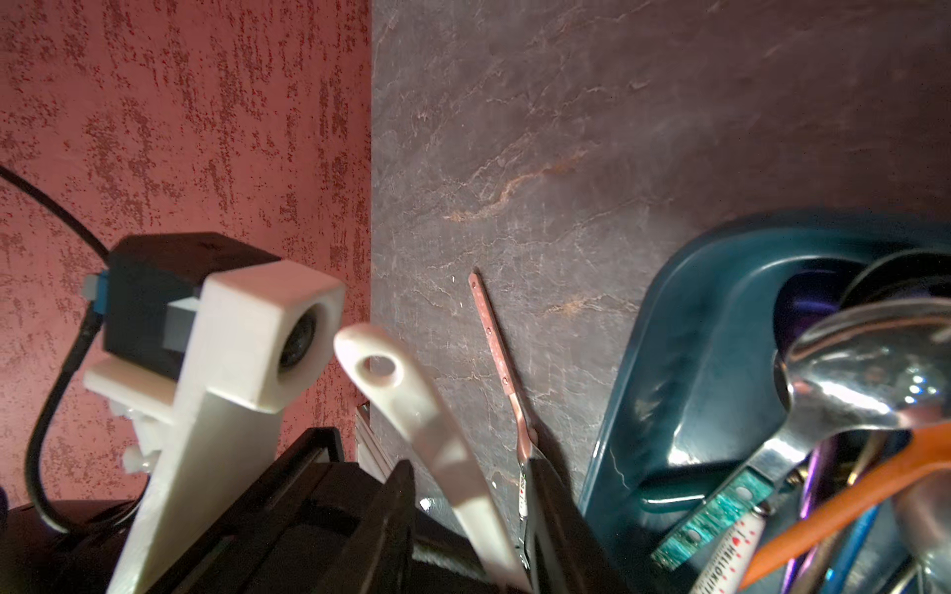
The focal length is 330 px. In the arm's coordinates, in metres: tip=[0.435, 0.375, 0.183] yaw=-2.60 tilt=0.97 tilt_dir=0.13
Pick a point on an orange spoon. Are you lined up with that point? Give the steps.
Orange spoon: at (817, 524)
Spot straight below the gripper: (688, 368)
Error right in the image ≈ 0.056 m
Error up in the image ≈ -0.043 m
Image right, in the arm's axes = (cos(yaw), sin(yaw)) = (cos(-2.60), sin(-2.60)) = (-0.857, -0.516)
Image up, in the arm's axes = (-sin(yaw), cos(yaw)) = (0.516, -0.857)
Move = error right × image right + error up × image up = 0.056 × (-0.857, -0.516) + (-0.043) × (0.516, -0.857) = (-0.070, 0.008) m
Goal = tip + move = (0.435, 0.375) + (-0.070, 0.008) = (0.365, 0.383) m
Length of the move = √((-0.070)² + 0.008²) = 0.070 m
Lined up (within 0.02 m)? 0.070 ≥ 0.02, so no
